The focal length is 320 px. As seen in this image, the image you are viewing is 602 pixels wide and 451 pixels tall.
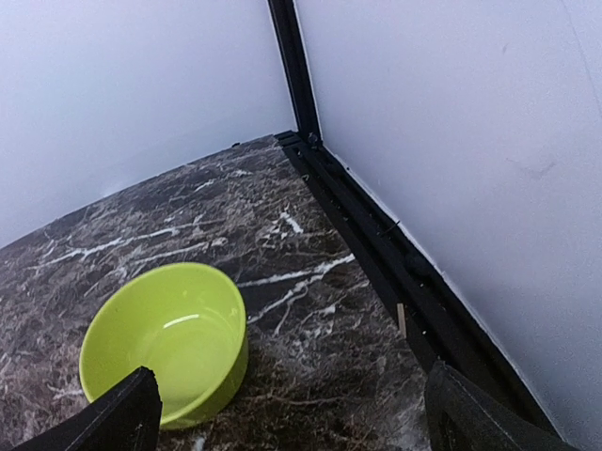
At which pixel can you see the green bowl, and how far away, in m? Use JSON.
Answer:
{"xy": [165, 339], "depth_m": 0.209}

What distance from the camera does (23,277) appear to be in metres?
0.340

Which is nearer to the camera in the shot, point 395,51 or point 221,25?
point 395,51

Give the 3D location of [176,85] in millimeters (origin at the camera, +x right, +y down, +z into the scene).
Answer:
(-173, -212, 431)

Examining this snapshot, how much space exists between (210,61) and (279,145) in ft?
0.550

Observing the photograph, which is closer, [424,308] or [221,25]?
[424,308]

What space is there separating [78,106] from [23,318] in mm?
316

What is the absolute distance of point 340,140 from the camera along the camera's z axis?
1.408ft

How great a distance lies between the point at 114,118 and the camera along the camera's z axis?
0.427 m

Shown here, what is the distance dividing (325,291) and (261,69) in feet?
1.220

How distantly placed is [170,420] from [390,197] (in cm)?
28.9

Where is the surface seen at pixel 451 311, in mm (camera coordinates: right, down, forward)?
(123, 66, 223)

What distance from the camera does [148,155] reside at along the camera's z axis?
476 mm

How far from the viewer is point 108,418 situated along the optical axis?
0.065m

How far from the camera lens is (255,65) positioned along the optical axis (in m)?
0.449

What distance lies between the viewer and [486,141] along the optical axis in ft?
0.542

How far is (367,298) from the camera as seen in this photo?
0.709 feet

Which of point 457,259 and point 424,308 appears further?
point 457,259
